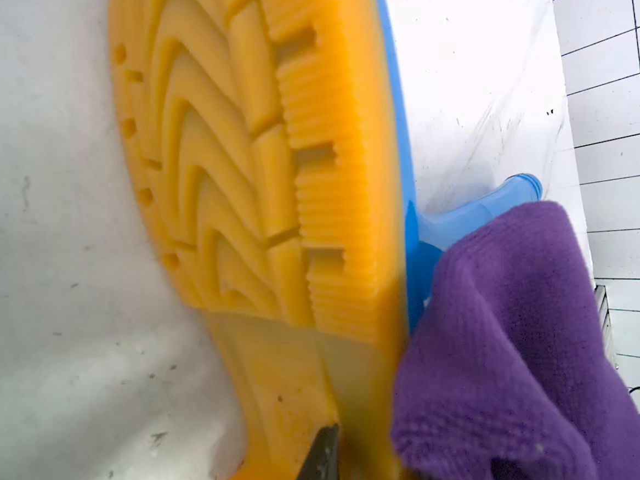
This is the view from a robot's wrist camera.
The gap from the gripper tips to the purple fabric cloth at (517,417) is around 5cm.
